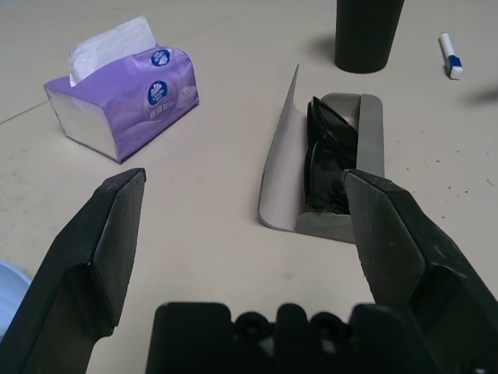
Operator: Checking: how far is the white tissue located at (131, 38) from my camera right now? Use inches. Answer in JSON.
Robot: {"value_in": 13.6}
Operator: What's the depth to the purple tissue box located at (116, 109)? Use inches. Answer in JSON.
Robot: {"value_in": 11.8}
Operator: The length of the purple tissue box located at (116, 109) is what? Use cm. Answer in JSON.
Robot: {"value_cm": 14.1}
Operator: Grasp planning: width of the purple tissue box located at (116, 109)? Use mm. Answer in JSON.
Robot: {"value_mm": 83}
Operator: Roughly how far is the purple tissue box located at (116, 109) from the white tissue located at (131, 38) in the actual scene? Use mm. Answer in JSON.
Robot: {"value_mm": 91}
